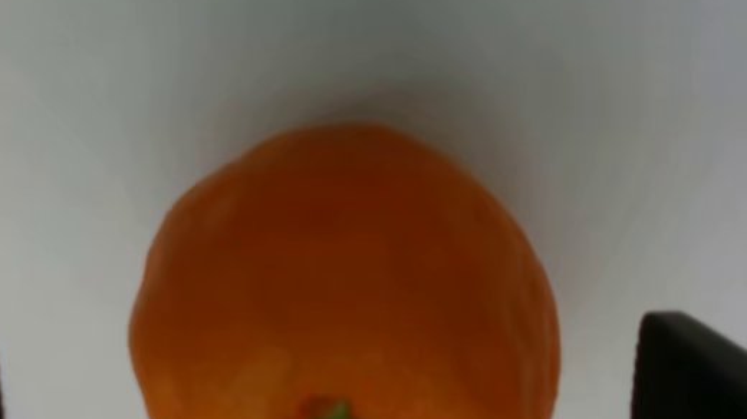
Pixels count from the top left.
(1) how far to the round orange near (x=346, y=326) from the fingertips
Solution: 1.8 centimeters
